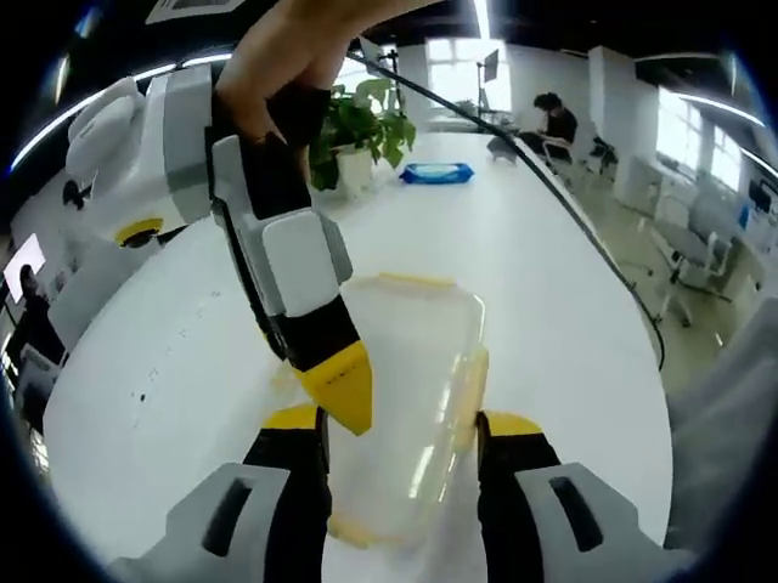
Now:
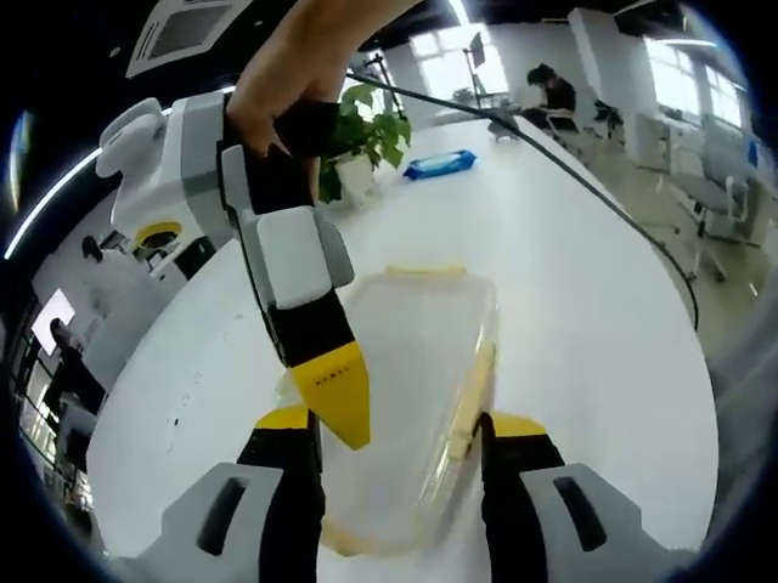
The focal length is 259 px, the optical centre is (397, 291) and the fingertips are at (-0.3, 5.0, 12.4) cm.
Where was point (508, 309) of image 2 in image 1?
[493, 326]
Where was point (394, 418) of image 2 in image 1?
[387, 413]
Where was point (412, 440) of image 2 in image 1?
[407, 435]
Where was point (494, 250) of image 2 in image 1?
[484, 268]
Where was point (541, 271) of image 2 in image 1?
[526, 294]
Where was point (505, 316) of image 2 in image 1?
[489, 332]
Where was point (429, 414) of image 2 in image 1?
[422, 413]
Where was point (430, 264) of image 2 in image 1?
[423, 272]
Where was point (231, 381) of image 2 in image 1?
[207, 360]
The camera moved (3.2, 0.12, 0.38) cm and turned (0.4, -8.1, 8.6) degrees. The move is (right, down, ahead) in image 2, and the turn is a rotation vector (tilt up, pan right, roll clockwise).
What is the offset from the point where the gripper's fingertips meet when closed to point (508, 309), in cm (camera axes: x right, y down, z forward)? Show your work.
In image 1: (493, 326)
Lens distortion: small
With the camera's turn undone = (493, 326) rotated by (-0.4, 8.1, -8.6) degrees = (542, 312)
Parallax in x = 542 - 508 = 34 px
Pixels from centre = 542 - 397 = 145 px
Depth = (focal length * move right - pixels from centre * move ahead) / parallax = (259 * 3.2 - 145 * 0.38) / 34 = (828.8 - 55.1) / 34 = 773.7 / 34 = 22.8 cm
Right of the camera: about 10.5 cm
Down from the camera: about 1.7 cm
Offset = (right, down, depth) - fingertips = (10.5, 1.7, 22.8) - (-0.3, 5.0, 12.4) = (10.8, -3.3, 10.4) cm
Between the fingers? no
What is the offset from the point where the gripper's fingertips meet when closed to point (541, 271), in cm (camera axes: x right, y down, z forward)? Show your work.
In image 1: (526, 294)
Lens distortion: too large to triangulate
Depth by eye: about 24.2 cm
Right of the camera: about 15.2 cm
Down from the camera: about -2.1 cm
Offset = (right, down, depth) - fingertips = (15.2, -2.1, 24.2) - (-0.3, 5.0, 12.4) = (15.5, -7.1, 11.8) cm
Between the fingers? no
